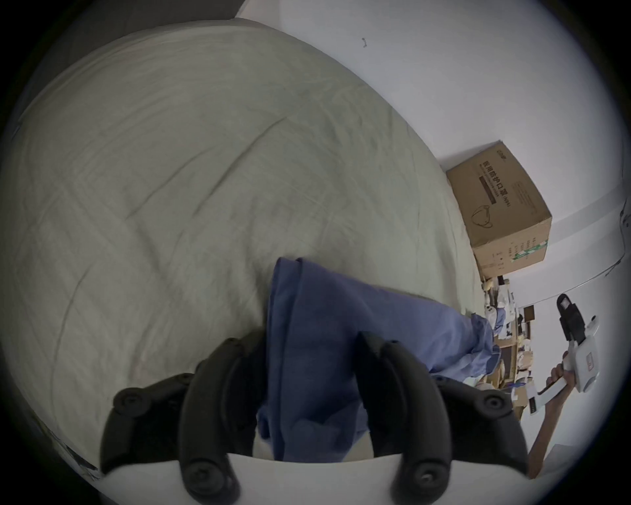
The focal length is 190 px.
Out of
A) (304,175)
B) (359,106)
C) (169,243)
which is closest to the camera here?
(169,243)

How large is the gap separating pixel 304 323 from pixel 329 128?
23.9 cm

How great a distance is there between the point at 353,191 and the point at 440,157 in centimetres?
116.6

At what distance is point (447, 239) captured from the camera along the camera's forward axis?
389mm

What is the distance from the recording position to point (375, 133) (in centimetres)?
32.2

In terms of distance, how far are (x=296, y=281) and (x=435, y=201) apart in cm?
49.3

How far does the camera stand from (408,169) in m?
0.36

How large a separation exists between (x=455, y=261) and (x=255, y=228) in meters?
0.48

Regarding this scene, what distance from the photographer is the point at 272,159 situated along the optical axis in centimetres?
14.2

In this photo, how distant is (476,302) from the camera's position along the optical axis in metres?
0.49

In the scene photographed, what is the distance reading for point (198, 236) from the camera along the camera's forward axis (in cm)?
9.2

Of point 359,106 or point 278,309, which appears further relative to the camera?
point 359,106

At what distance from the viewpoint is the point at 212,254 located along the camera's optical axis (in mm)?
95

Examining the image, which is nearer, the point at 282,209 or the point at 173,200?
the point at 173,200

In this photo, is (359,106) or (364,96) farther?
(364,96)

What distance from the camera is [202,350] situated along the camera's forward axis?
7.6cm

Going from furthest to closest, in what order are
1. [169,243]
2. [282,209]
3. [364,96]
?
[364,96]
[282,209]
[169,243]

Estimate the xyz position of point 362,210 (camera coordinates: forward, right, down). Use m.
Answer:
(0.194, 0.050, -0.047)

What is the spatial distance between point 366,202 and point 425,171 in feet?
1.48

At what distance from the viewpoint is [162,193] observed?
3.33 inches

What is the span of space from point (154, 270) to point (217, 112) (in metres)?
0.15

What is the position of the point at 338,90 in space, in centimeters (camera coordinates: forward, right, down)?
(31.5, 5.0, -36.9)

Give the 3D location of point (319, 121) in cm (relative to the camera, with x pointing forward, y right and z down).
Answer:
(20.9, 0.4, -17.6)
